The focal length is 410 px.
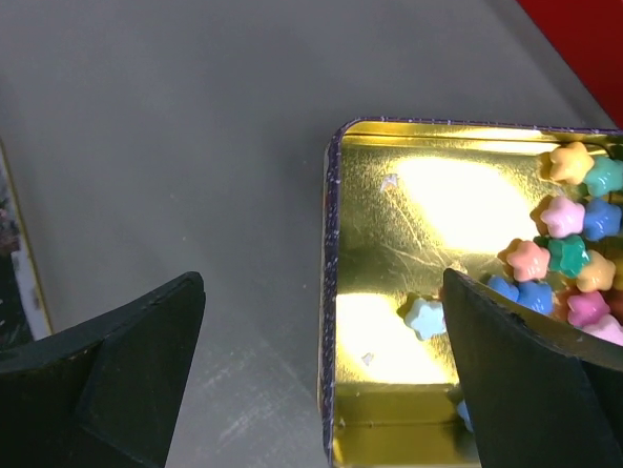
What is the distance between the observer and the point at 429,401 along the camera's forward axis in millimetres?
244

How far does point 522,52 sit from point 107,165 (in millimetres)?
244

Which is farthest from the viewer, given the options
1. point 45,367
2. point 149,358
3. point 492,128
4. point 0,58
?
point 0,58

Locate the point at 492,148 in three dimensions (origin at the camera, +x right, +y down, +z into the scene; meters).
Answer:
(0.102, -0.048, 0.229)

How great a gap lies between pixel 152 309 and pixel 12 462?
0.047m

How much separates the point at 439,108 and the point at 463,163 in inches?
1.35

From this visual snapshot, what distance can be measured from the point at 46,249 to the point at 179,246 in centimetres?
7.3

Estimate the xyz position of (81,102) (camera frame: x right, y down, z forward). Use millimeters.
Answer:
(-125, -71, 222)

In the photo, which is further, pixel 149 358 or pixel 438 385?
pixel 438 385

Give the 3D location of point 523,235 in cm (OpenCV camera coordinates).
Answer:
(12.4, 0.1, 23.6)

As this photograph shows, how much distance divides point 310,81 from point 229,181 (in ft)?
0.235

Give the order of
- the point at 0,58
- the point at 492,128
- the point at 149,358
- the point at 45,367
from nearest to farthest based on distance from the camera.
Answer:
1. the point at 45,367
2. the point at 149,358
3. the point at 492,128
4. the point at 0,58

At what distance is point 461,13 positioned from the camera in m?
0.227

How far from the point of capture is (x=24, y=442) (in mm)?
65

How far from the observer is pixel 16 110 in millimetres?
221

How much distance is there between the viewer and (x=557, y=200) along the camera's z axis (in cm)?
22.8

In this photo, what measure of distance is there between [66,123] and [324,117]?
14.1 cm

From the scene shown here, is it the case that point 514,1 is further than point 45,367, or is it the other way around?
point 514,1

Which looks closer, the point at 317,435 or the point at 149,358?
the point at 149,358

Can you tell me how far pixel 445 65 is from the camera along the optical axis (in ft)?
0.753

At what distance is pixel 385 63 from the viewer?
228 mm

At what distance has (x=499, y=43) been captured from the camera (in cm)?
23.0

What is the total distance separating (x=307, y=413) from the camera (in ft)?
0.816
